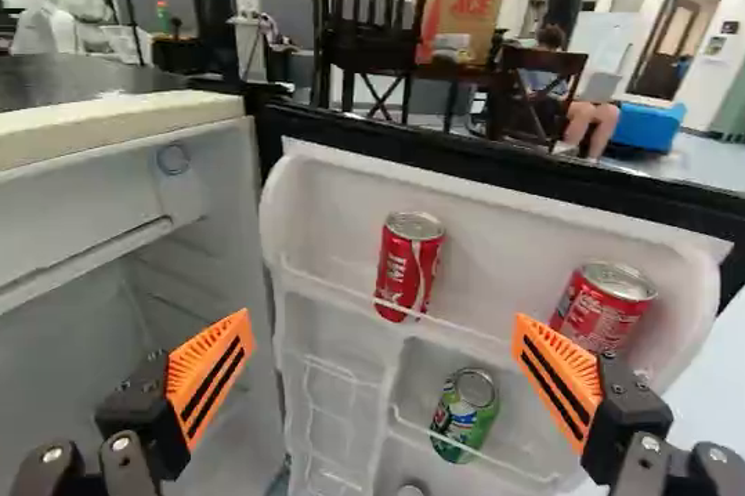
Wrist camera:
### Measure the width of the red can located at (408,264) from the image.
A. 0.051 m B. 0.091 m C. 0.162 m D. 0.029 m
A

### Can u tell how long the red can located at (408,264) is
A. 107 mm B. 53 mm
A

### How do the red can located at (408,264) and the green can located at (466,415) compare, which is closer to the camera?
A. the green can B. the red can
B

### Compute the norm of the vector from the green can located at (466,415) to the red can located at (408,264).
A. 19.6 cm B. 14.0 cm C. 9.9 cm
A

